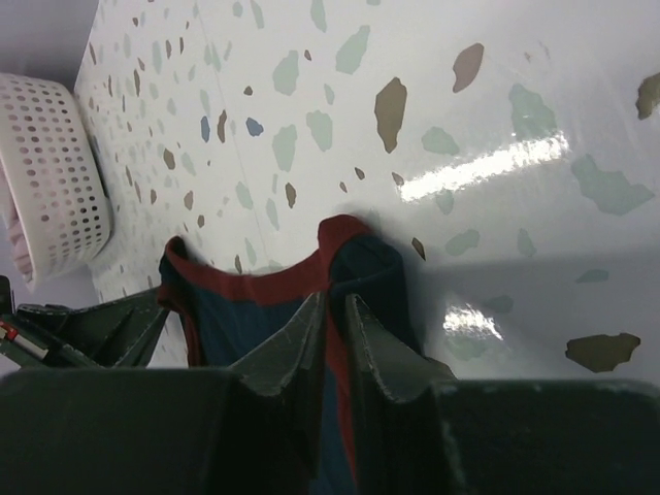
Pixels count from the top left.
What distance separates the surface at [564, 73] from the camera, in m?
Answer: 0.102 m.
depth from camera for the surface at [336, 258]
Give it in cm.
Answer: 16.4 cm.
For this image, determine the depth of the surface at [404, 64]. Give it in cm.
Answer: 13.6 cm.
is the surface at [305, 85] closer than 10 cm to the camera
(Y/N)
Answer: N.
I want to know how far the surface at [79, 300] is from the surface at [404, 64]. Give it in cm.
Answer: 75.0 cm.
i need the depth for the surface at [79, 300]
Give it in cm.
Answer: 69.9 cm.
